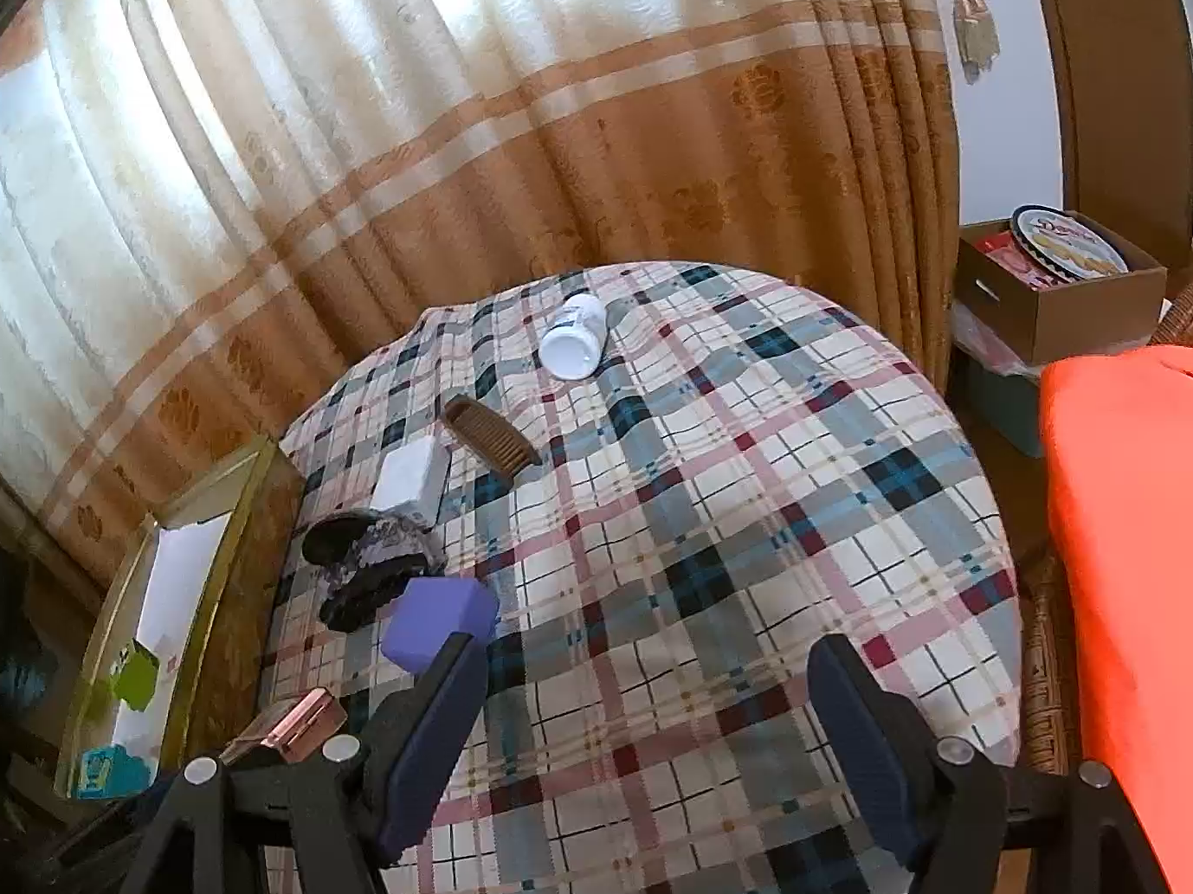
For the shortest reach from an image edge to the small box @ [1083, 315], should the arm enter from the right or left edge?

Right

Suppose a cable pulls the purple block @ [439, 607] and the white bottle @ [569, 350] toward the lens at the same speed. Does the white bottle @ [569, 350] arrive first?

No

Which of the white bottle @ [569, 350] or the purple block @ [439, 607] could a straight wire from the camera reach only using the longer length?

The white bottle

